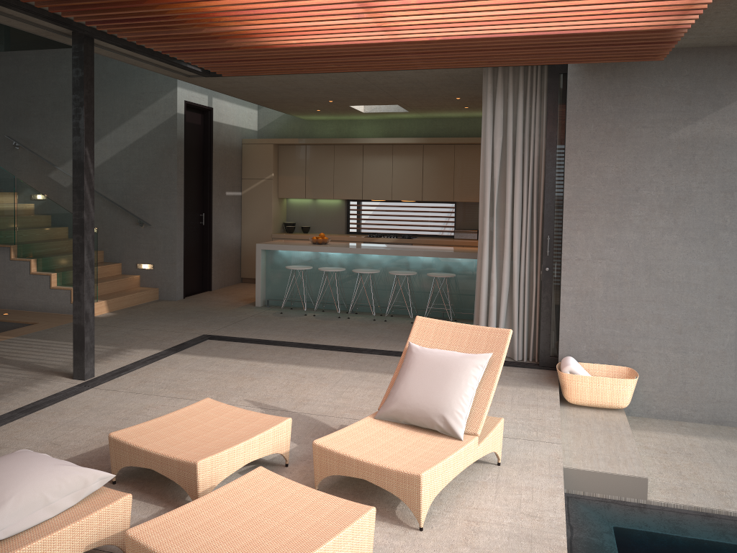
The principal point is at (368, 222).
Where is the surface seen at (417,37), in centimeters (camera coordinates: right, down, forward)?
(35, -132, 454)

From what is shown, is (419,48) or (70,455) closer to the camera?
(70,455)

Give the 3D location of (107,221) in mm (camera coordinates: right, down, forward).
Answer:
(-3982, -26, 9707)

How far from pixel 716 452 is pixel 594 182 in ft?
7.83

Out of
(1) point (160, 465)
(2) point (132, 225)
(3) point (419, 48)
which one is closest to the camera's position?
(1) point (160, 465)

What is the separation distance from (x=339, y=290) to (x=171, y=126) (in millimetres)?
3516

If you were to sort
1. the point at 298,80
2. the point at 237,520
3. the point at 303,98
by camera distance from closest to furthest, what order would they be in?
the point at 237,520 < the point at 298,80 < the point at 303,98

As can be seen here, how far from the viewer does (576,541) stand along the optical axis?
12.0ft

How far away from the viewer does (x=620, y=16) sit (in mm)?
3947

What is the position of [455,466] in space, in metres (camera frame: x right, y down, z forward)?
(0.47, 1.30, 3.40)

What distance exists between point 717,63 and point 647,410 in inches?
122

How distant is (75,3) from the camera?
3.86m

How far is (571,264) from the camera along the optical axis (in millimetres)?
5825

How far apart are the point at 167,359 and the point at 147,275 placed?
143 inches

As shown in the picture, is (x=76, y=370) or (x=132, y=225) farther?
(x=132, y=225)

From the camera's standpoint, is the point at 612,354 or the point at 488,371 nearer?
the point at 488,371

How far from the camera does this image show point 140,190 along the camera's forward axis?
9529 millimetres

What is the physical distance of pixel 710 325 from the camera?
18.1ft

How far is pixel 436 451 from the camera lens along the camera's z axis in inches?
135

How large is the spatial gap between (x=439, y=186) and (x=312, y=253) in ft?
8.98

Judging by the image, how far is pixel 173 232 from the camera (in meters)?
9.40

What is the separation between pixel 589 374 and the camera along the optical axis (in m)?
5.80

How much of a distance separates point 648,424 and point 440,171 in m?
5.80
